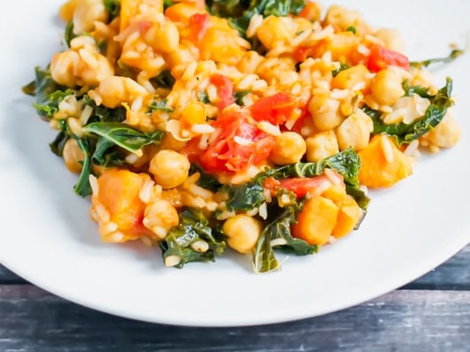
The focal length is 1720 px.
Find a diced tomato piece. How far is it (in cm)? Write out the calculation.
Position in the image: (234, 145)
Edges: (188, 156), (270, 133)
Apparent span = √((270 − 188)² + (156 − 133)²) = 85 px
True span ≈ 2.3 cm
Depth = focal length × true span / apparent span = 1720 × 2.3 / 85 = 46.5 cm
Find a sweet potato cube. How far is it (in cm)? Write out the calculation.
Position in the image: (121, 200)
Edges: (111, 169), (134, 237)
Apparent span = √((134 − 111)² + (237 − 169)²) = 72 px
True span ≈ 1.9 cm
Depth = focal length × true span / apparent span = 1720 × 1.9 / 72 = 45.4 cm
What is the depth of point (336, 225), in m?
0.46
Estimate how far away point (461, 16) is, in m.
0.52
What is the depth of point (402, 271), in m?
0.44
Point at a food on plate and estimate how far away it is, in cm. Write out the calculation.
Position in the image: (234, 111)
Edges: (25, 90), (457, 133)
Apparent span = √((457 − 25)² + (133 − 90)²) = 434 px
True span ≈ 12.0 cm
Depth = focal length × true span / apparent span = 1720 × 12.0 / 434 = 47.6 cm
